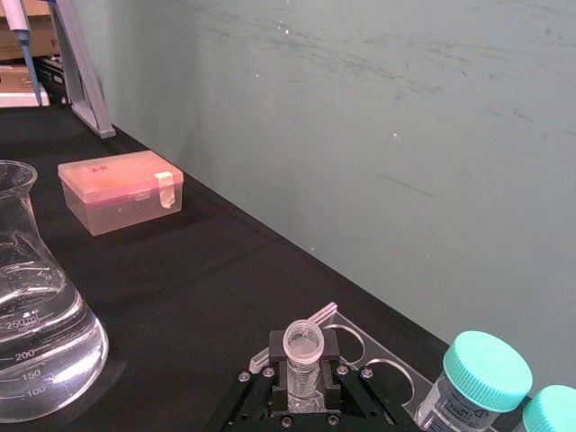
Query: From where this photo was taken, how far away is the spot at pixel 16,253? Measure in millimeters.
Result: 187 millimeters.
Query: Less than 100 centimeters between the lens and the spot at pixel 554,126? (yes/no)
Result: Yes.
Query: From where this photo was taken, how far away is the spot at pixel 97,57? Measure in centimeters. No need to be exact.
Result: 141 centimeters.
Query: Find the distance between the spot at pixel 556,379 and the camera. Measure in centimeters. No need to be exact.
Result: 62 centimeters.
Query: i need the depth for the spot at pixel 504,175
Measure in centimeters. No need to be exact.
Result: 57 centimeters.
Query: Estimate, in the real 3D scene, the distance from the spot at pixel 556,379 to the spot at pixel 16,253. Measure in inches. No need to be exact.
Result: 31 inches.
